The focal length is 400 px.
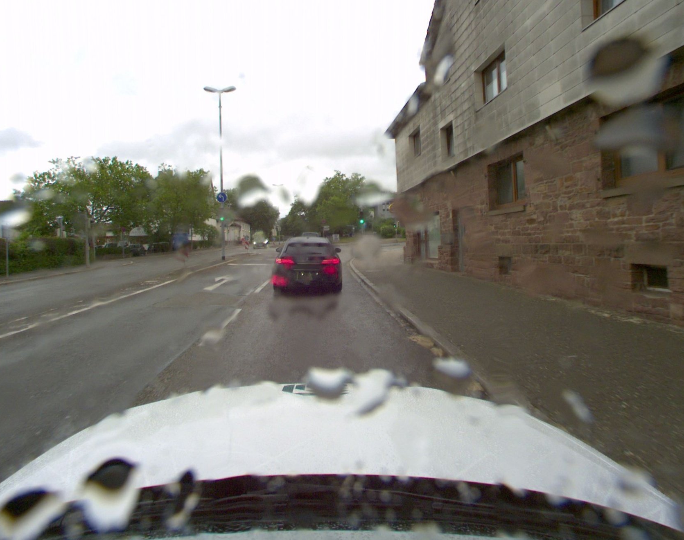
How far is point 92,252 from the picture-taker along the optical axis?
27.6m

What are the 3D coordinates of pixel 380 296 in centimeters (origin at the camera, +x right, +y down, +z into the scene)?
(92, 61, 1010)

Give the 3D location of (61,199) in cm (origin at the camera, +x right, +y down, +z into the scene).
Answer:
(-3126, -771, 4102)

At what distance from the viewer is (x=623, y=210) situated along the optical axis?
6559 mm

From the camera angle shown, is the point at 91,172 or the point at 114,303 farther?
the point at 91,172

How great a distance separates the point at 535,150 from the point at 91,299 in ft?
35.2

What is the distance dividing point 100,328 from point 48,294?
5753 millimetres

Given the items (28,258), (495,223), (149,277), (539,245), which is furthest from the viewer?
(28,258)

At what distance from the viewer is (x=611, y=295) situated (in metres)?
6.86

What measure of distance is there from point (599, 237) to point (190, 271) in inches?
537

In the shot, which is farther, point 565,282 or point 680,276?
point 565,282

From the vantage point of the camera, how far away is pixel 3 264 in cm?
1802

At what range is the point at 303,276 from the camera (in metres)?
9.96

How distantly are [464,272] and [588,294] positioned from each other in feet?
18.3

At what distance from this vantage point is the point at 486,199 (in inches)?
430

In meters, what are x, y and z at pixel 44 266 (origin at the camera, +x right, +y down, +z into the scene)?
(-16.83, -0.20, 21.10)

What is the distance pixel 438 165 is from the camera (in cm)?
1346

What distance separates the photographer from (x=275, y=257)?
996 centimetres

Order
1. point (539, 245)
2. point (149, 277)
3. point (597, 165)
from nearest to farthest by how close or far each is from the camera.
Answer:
1. point (597, 165)
2. point (539, 245)
3. point (149, 277)

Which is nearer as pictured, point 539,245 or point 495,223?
point 539,245

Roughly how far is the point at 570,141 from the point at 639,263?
8.24ft

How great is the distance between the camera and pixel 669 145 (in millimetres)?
5968

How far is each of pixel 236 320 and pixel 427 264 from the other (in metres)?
10.0
